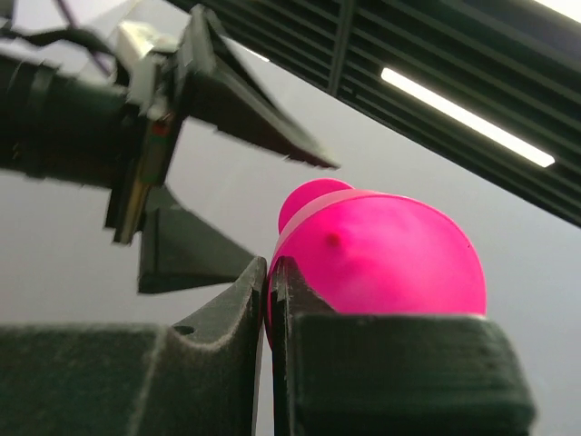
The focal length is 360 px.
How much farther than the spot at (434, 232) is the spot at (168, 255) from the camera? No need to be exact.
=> About 73 millimetres further away.
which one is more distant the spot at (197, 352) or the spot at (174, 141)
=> It's the spot at (174, 141).
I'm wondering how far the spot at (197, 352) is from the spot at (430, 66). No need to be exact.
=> Close to 2332 millimetres.
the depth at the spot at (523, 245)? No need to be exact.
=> The depth is 661 millimetres.
